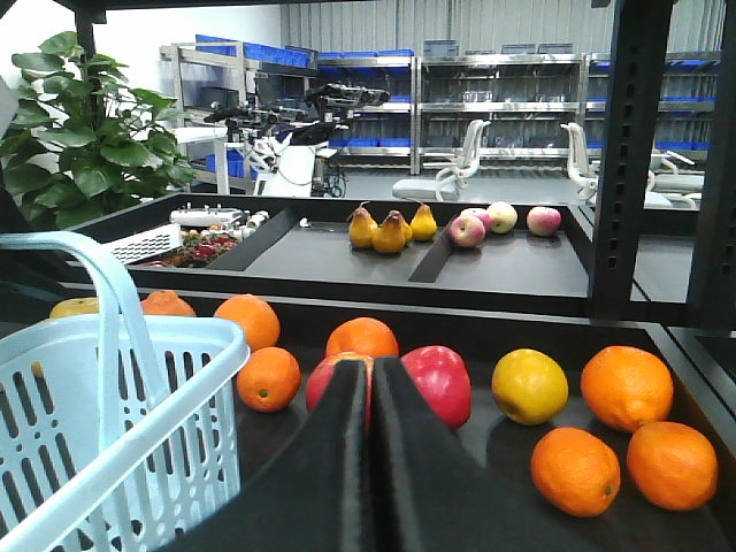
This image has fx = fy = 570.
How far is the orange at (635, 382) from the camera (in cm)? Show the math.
Physical size ≈ 9.0 cm
Edges: (587, 402), (668, 369)
Size in pixels = sqrt((668 - 587)^2 + (402 - 369)^2) = 87 px
Distance = focal length * physical size / size in pixels = 570 * 9.0 / 87 = 59.0 cm
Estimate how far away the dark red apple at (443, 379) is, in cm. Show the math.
Physical size ≈ 8.5 cm
Edges: (424, 348), (467, 418)
Size in pixels = sqrt((467 - 424)^2 + (418 - 348)^2) = 82 px
Distance = focal length * physical size / size in pixels = 570 * 8.5 / 82 = 59.1 cm
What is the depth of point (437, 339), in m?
0.804
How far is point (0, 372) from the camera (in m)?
0.442
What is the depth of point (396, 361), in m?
0.114
